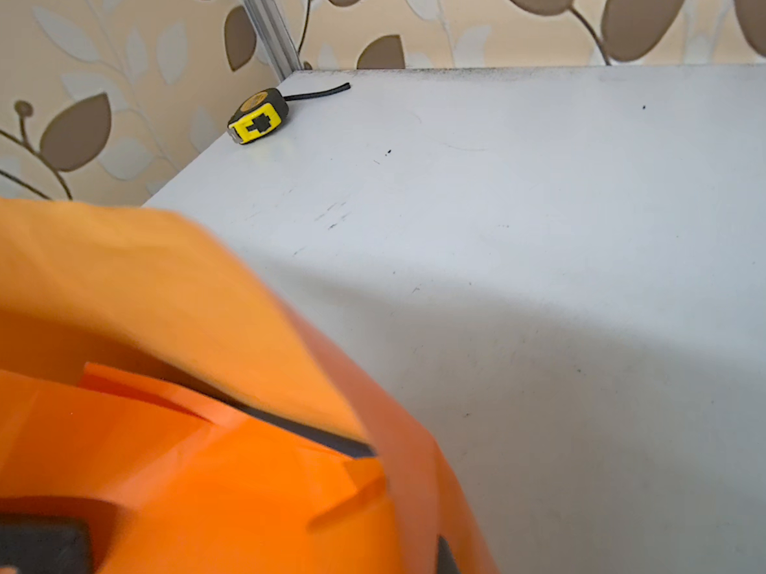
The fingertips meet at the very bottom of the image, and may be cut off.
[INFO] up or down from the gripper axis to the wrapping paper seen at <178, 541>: Down.
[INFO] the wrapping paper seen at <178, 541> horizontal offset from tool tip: Left by 6.7cm.
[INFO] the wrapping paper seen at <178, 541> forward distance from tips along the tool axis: 2.7cm.
